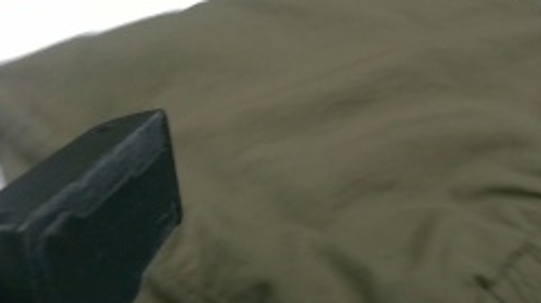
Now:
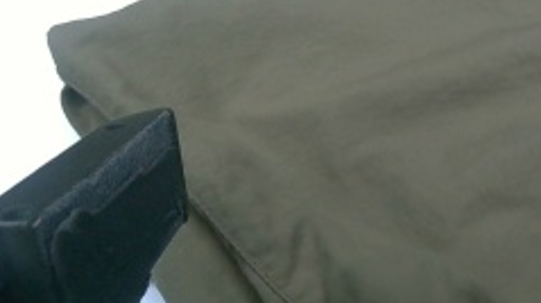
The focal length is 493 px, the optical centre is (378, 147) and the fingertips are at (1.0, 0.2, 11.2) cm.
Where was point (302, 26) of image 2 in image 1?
[201, 60]
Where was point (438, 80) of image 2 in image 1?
[318, 95]
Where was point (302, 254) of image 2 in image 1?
[184, 232]
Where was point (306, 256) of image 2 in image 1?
[188, 234]
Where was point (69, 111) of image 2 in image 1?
out of view
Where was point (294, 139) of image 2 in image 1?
[191, 150]
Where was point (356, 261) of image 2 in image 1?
[234, 237]
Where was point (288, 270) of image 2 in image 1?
[171, 246]
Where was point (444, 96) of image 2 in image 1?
[323, 107]
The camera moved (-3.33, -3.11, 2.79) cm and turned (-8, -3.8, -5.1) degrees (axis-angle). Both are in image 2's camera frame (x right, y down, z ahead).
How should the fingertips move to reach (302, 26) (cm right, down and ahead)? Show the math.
In image 1: (201, 60)
Lens distortion: small
With the camera's turn undone = (201, 60) rotated by (8, 3.8, 5.1) degrees = (243, -25)
Disparity in x = 243 - 302 = -59 px
Pixels from centre = 243 - 378 = -135 px
Depth = (focal length * move right - pixels from centre * move ahead) / disparity = (493 * (-3.33) - (-135) * 2.79) / (-59) = (-1641.69 - (-376.65)) / (-59) = -1265.04 / (-59) = 21.4 cm
Right of the camera = (x - centre x) * depth / focal length = (302 - 378) * 21.4 / 493 = -3.3 cm
Down from the camera = (y - centre y) * depth / focal length = (26 - 147) * 21.4 / 493 = -5.3 cm
From the fingertips = (right, down, depth) - fingertips = (-3.3, -5.3, 21.4) - (1.0, 0.2, 11.2) = (-4.3, -5.5, 10.2) cm
Would closing now pinch that exact spot? no
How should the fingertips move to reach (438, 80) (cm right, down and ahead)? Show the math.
In image 1: (318, 95)
Lens distortion: small
With the camera's turn undone = (318, 95) rotated by (8, 3.8, 5.1) degrees = (358, 21)
Disparity in x = 358 - 438 = -80 px
Pixels from centre = 358 - 378 = -20 px
Depth = (focal length * move right - pixels from centre * move ahead) / disparity = (493 * (-3.33) - (-20) * 2.79) / (-80) = (-1641.69 - (-55.8)) / (-80) = -1585.89 / (-80) = 19.8 cm
Right of the camera = (x - centre x) * depth / focal length = (438 - 378) * 19.8 / 493 = 2.4 cm
Down from the camera = (y - centre y) * depth / focal length = (80 - 147) * 19.8 / 493 = -2.7 cm
From the fingertips = (right, down, depth) - fingertips = (2.4, -2.7, 19.8) - (1.0, 0.2, 11.2) = (1.4, -2.9, 8.6) cm
Would closing now pinch that exact spot? no
